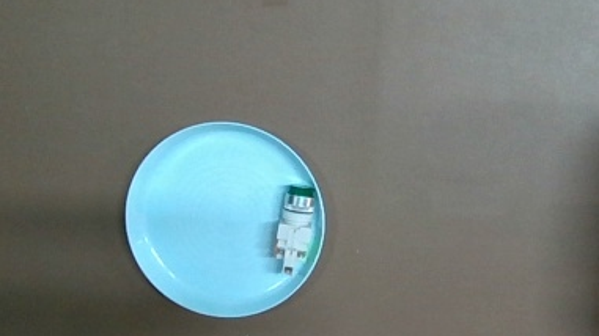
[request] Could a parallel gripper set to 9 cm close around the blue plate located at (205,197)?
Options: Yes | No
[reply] No
